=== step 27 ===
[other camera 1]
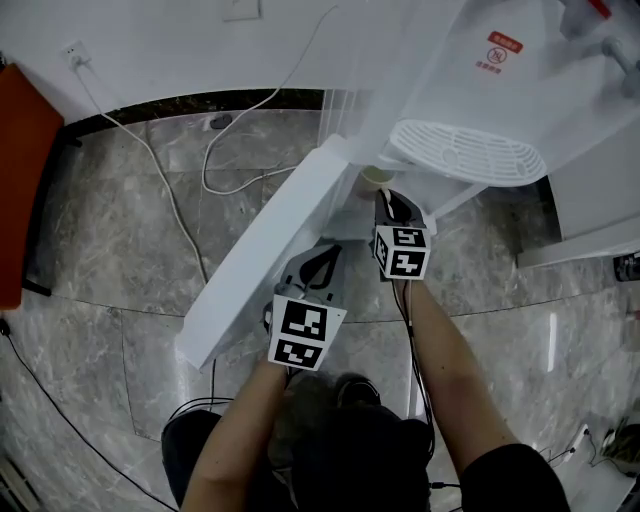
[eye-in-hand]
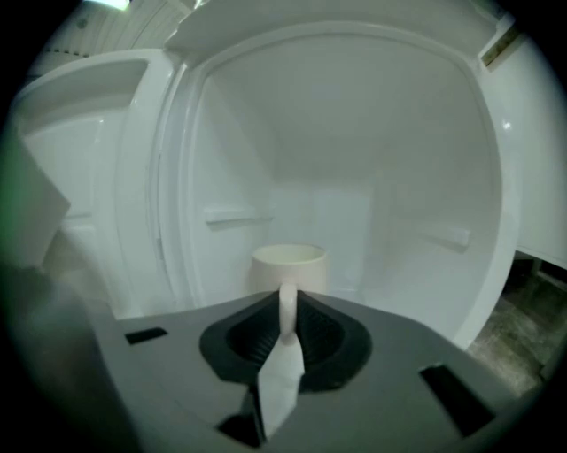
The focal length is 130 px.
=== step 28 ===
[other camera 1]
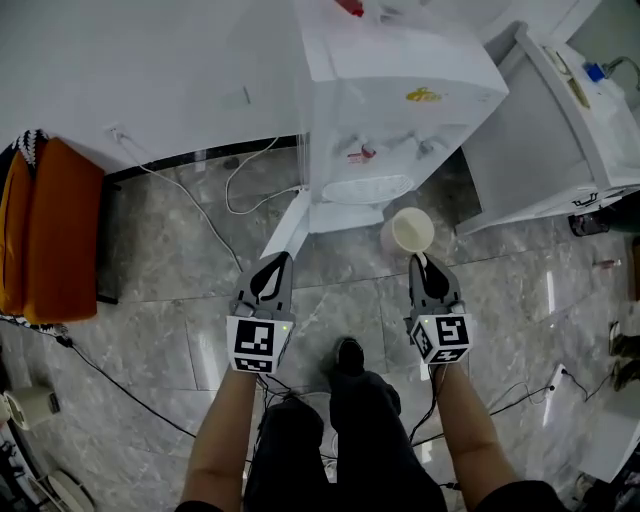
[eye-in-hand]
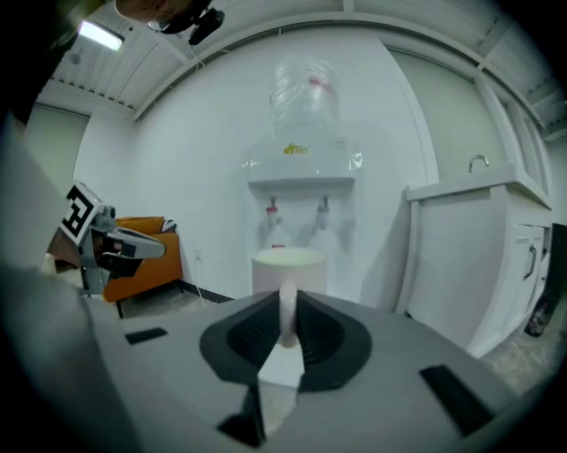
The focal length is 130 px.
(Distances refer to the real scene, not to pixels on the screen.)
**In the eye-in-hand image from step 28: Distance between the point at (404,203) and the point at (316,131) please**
Estimated: 582 mm.

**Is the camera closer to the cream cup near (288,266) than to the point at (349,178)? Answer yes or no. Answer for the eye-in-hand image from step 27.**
Yes.

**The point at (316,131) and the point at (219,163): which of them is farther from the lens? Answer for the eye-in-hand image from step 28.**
It would be the point at (219,163).

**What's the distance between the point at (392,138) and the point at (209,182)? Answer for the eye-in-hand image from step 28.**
Roughly 1172 mm in a straight line.

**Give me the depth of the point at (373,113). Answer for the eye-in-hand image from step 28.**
Maybe 552 mm.

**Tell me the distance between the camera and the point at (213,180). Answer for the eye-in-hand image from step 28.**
About 831 mm.

